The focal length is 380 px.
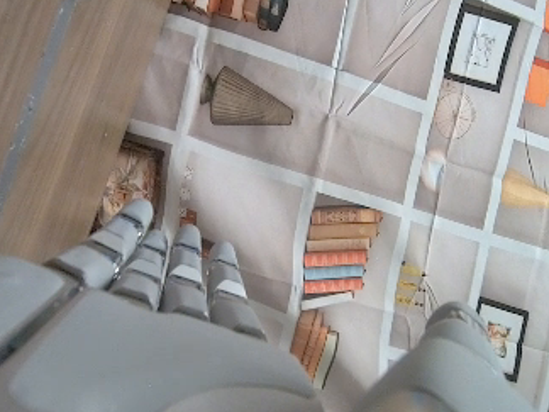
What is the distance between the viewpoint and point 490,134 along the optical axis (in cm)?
63.7

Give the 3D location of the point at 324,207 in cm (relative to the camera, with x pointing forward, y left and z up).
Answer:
(58.1, -7.3, -0.4)

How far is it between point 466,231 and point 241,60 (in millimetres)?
431

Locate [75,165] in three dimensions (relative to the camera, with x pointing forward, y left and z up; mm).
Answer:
(359, 199, 37)

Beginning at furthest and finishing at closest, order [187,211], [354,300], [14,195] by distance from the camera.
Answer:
[354,300] > [187,211] > [14,195]

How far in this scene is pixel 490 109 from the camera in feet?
2.09

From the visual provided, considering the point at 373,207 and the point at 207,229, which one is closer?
the point at 207,229

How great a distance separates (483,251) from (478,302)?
7.7 cm

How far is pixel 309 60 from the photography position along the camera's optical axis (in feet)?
1.88

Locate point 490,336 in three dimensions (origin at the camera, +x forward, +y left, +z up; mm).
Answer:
(642, -348, -198)

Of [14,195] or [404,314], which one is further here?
[404,314]

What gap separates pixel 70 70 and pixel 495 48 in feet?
2.05

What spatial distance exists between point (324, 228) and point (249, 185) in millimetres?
129

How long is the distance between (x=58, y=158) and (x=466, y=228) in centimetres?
59.0

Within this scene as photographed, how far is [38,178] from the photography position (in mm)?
288

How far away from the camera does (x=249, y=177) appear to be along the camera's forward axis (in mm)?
555

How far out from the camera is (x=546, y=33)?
2.145 feet

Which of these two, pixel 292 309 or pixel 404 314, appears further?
pixel 404 314

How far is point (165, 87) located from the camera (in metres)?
0.53

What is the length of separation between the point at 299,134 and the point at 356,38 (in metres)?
0.16

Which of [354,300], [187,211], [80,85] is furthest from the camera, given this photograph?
[354,300]

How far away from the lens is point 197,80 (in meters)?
0.54

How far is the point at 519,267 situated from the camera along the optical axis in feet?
2.14
